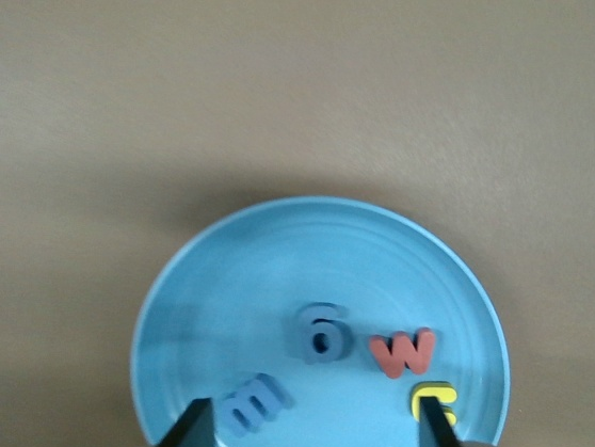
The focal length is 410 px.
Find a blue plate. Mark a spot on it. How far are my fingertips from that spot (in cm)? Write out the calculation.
Where the fingertips would meet: at (316, 408), depth ≈ 16.4 cm
Blue plate: at (219, 324), depth ≈ 23.0 cm
Ahead = object depth - fingertip depth = 23.0 - 16.4 = 6.6 cm
Right of the fingertips ≈ -5.9 cm
Down from the fingertips ≈ -2.2 cm
Distance = √(ahead² + right² + down²) = √(6.6² + (-5.9)² + (-2.2)²) = 9.1 cm
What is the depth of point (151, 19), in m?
0.212
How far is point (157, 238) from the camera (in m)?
0.230
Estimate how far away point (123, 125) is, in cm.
22.1
